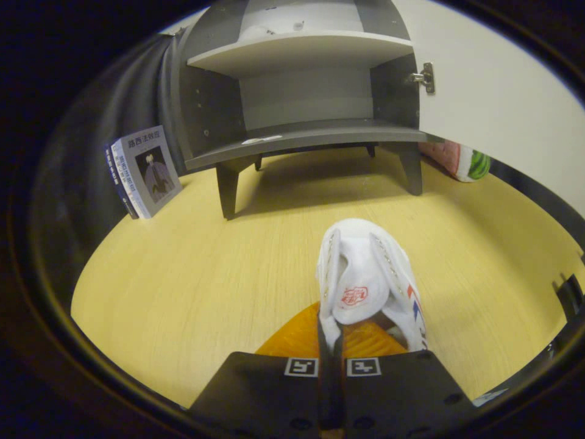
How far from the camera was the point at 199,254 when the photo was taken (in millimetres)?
256

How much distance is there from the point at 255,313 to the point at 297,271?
67 mm

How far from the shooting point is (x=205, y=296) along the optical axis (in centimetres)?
18.8

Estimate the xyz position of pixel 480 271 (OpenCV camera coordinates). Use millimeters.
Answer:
(197, 64, 135)

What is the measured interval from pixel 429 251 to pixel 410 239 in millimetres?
31

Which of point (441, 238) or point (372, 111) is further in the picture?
point (372, 111)

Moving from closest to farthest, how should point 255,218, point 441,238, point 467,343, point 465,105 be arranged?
point 467,343 → point 465,105 → point 441,238 → point 255,218

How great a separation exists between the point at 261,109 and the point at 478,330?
0.609 metres

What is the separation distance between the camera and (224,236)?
0.282m

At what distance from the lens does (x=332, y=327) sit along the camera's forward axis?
0.102 metres

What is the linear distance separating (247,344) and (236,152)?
241 millimetres

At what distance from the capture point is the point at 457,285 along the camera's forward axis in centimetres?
13.3

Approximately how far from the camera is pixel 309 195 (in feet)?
1.156

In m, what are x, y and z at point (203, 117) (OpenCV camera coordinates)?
(-0.152, -0.183, 0.256)

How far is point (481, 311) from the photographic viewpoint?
0.321 ft

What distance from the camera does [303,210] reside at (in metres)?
0.311

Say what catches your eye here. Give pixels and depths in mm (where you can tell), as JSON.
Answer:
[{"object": "white shoe", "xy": [364, 280]}, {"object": "grey shoe cabinet", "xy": [303, 91], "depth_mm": 408}]

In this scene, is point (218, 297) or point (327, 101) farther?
point (327, 101)
